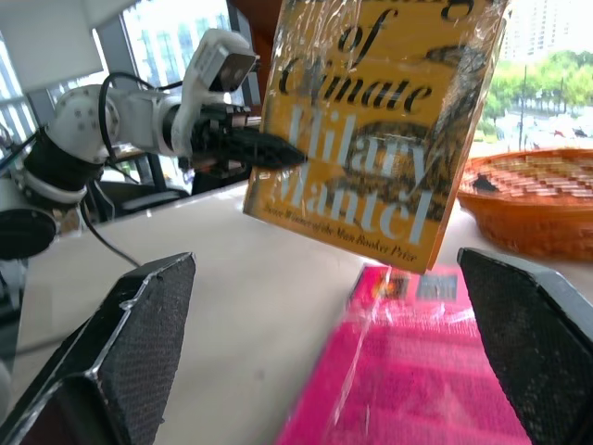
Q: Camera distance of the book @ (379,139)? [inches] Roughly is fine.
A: ~9in
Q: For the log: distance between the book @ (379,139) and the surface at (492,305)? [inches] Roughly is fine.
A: ~7in
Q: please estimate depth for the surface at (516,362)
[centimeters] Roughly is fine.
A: ~7cm
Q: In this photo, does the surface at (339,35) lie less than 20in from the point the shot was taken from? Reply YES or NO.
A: YES
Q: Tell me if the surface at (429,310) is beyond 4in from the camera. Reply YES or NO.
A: YES
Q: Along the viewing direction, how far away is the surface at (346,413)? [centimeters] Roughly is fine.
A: ~21cm
